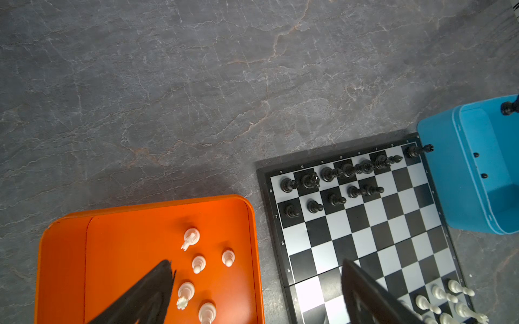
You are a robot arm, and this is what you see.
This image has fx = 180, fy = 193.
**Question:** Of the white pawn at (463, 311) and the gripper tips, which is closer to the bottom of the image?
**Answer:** The white pawn at (463, 311)

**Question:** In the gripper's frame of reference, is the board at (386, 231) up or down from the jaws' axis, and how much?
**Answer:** 110 millimeters down

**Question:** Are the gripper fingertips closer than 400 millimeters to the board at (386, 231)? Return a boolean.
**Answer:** True

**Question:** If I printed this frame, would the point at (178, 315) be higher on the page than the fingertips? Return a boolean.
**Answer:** False

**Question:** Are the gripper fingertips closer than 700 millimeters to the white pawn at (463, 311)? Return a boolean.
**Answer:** True

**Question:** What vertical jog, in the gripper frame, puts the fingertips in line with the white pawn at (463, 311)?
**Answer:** 202 millimeters down

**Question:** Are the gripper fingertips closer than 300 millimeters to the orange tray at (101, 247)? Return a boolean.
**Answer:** True

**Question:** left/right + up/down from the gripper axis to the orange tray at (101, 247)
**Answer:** 173 millimeters left, 81 millimeters down

